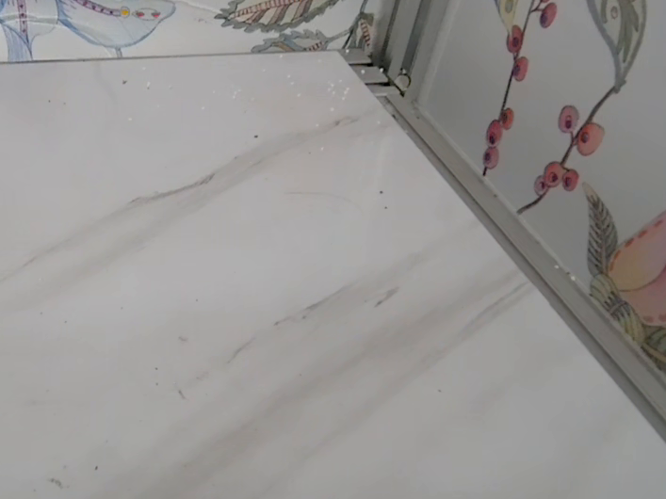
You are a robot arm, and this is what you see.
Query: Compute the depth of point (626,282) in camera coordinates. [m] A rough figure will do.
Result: 0.38m
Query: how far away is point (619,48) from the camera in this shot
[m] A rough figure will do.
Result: 0.37m
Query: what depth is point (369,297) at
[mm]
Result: 283mm
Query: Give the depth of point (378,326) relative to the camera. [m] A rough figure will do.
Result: 0.27m
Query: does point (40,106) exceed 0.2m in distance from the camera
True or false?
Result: true
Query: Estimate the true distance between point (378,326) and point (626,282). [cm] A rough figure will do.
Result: 16cm
